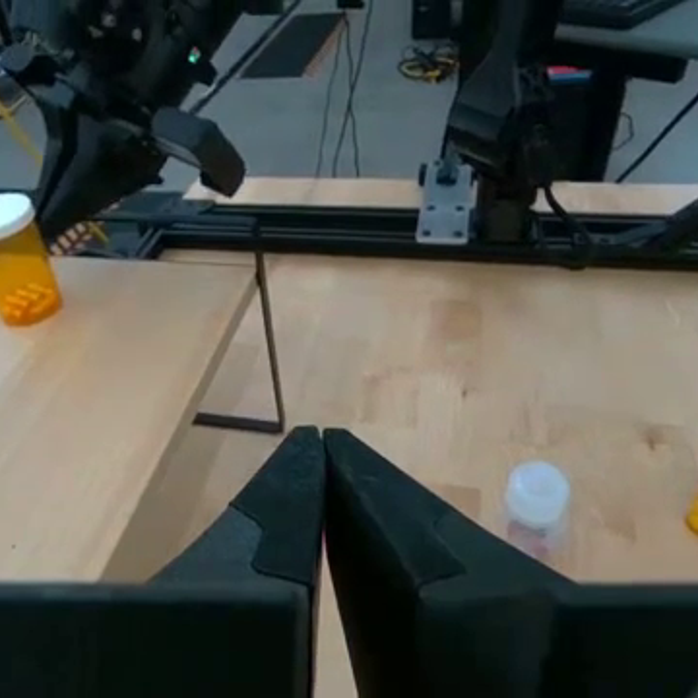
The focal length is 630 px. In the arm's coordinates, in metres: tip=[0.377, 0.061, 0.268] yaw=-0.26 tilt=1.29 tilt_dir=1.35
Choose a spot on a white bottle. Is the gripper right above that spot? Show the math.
White bottle: at (538, 487)
Going straight down, the gripper lands: below the picture
Gap right in the picture ≈ 0.120 m
Gap up in the picture ≈ 0.163 m
Picture right, in the arm's axes = (cos(yaw), sin(yaw)) = (cos(-0.26), sin(-0.26)) = (0.966, -0.257)
Picture up, in the arm's axes = (-sin(yaw), cos(yaw)) = (0.257, 0.966)
Move = gap right * picture right + gap up * picture up = 0.120 * (0.966, -0.257) + 0.163 * (0.257, 0.966) = (0.158, 0.127) m
Goal = tip + move = (0.377, 0.061) + (0.158, 0.127) = (0.535, 0.188) m
Length of the move = sqrt(0.158^2 + 0.127^2) = 0.203 m
Lined up (within 0.02 m)? 0.203 >= 0.02, so no
